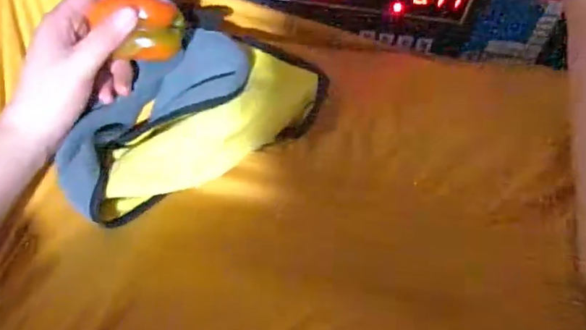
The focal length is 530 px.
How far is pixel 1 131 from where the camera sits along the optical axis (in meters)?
0.326

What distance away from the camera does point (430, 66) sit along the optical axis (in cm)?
41.0

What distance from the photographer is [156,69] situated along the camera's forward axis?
388 mm

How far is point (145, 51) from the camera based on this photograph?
1.151 ft

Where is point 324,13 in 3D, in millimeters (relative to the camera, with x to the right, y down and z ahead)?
(24, -127, 447)

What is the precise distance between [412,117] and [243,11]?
159 mm

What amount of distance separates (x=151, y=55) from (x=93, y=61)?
0.134 feet

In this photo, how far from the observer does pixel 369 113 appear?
39.9 cm

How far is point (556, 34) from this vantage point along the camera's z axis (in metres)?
0.360

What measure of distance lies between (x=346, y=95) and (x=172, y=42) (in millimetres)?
134

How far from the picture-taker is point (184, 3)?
1.373ft

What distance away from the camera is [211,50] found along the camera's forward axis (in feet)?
1.297

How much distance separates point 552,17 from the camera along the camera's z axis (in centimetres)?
36.3

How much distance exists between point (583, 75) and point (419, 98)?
0.095 metres

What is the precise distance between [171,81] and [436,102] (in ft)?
0.626

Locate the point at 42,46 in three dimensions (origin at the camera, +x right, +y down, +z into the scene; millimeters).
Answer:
(-171, -81, 332)

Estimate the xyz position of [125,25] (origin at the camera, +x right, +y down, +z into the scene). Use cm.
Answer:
(-10.9, -9.0, 32.5)

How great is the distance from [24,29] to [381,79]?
276mm
